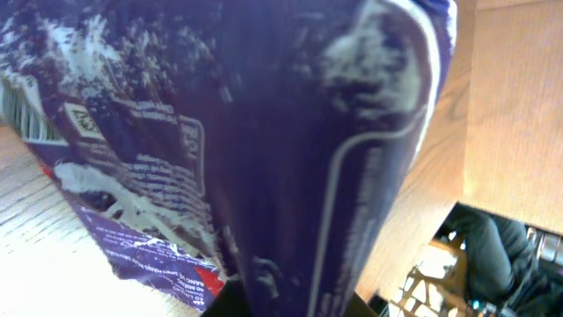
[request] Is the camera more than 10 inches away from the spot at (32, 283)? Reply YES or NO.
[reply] NO
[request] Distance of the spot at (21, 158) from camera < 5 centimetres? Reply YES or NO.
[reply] NO
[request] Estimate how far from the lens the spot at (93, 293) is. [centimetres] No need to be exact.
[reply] approximately 16 centimetres
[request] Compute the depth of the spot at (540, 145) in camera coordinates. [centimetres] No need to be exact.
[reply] approximately 49 centimetres
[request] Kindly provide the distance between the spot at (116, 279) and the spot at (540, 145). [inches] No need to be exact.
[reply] approximately 25 inches
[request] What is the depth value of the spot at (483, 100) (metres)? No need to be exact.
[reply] approximately 0.51 metres
